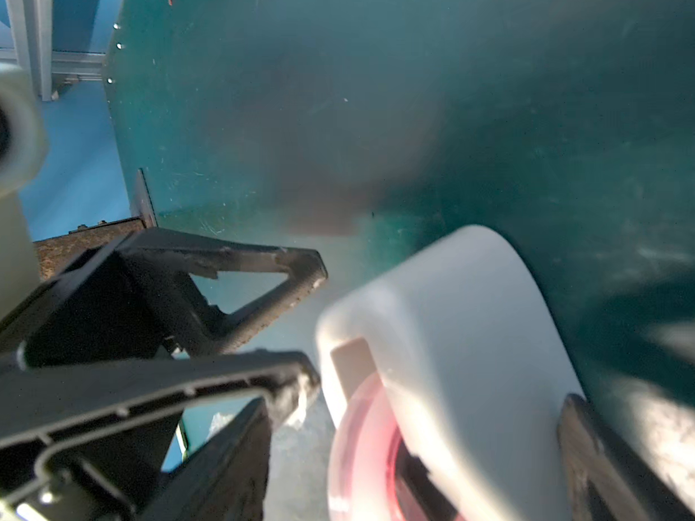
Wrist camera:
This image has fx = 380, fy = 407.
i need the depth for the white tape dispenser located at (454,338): The distance from the camera to the white tape dispenser located at (454,338) is 0.091 m.
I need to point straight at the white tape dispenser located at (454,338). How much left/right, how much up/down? The planar move that aligns the end effector with the white tape dispenser located at (454,338) is 0.012 m right and 0.024 m up.
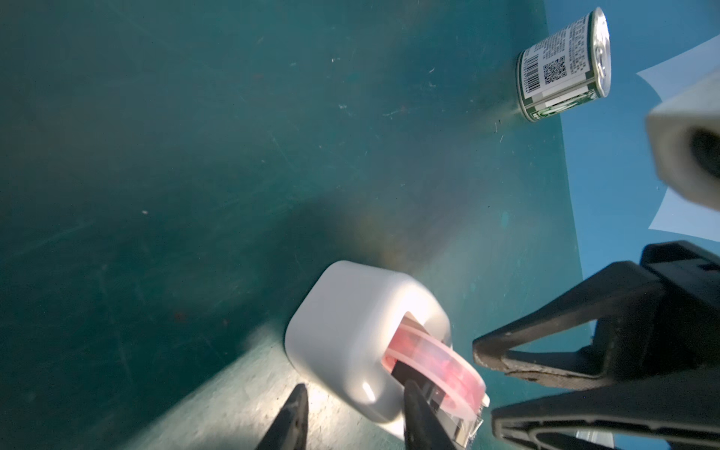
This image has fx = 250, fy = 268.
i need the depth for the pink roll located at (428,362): The distance from the camera to the pink roll located at (428,362) is 0.096 m.
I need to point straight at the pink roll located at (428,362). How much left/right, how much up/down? The planar move that aligns the end effector with the pink roll located at (428,362) is 0.027 m right and 0.003 m up.
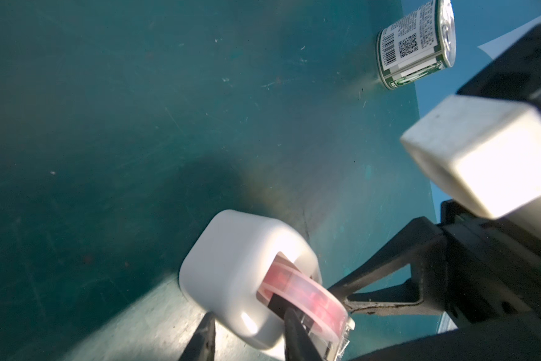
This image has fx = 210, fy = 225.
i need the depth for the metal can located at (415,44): The distance from the camera to the metal can located at (415,44) is 0.228 m.
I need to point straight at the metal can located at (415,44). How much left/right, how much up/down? The planar move that aligns the end effector with the metal can located at (415,44) is 0.182 m right and 0.115 m up.
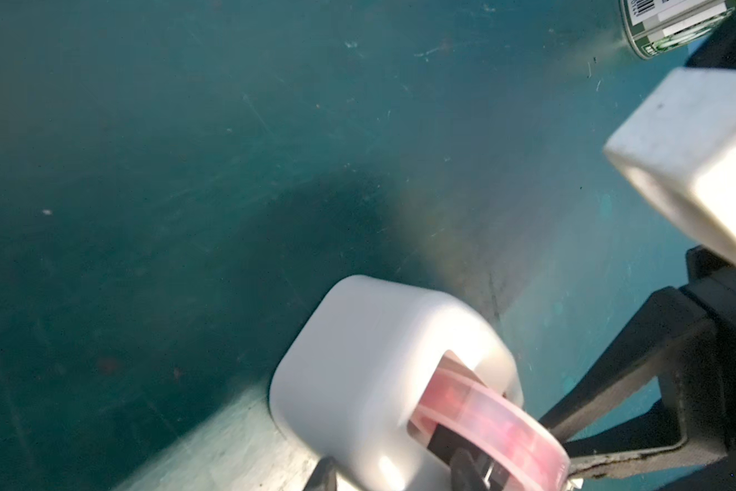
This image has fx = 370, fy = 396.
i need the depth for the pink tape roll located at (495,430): The distance from the camera to the pink tape roll located at (495,430) is 0.096 m.
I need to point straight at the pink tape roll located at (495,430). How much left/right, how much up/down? The planar move that aligns the end effector with the pink tape roll located at (495,430) is 0.025 m right and 0.001 m up.
